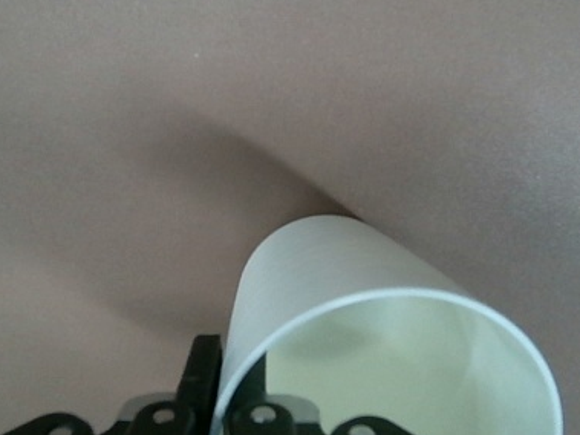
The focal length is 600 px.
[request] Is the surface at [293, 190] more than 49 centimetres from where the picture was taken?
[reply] no
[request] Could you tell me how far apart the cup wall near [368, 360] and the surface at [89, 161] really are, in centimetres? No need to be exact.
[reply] 12 centimetres
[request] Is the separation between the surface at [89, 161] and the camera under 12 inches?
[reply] yes
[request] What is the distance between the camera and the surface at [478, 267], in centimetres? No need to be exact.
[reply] 21 centimetres
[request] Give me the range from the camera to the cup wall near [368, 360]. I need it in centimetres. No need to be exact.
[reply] 21 centimetres
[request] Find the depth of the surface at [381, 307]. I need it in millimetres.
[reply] 210 millimetres
